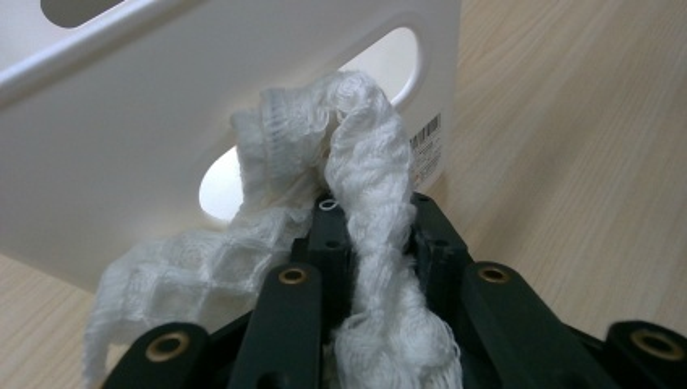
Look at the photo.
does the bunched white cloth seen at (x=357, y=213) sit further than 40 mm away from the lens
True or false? True
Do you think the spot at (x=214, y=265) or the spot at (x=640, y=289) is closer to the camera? The spot at (x=214, y=265)
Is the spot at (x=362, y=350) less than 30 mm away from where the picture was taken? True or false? False
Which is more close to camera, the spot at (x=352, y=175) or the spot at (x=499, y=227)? The spot at (x=352, y=175)
